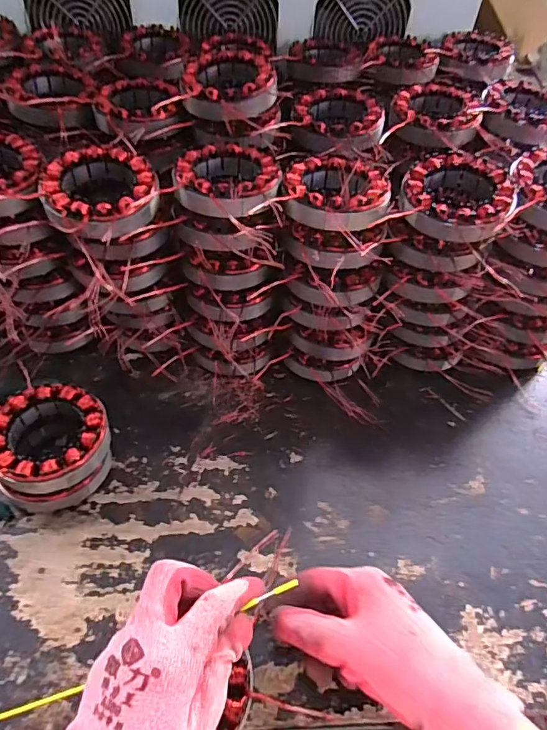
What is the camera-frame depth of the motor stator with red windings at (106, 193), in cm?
39.6
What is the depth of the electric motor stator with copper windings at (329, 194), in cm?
41.1
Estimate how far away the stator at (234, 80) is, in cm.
46.2
